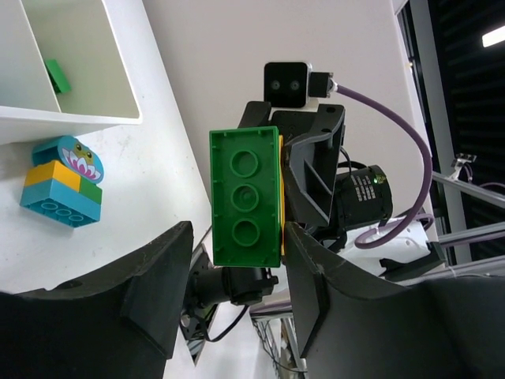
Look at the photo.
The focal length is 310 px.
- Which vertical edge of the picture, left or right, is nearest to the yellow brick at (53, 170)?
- Left.
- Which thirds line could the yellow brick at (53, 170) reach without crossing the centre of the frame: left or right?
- Left.
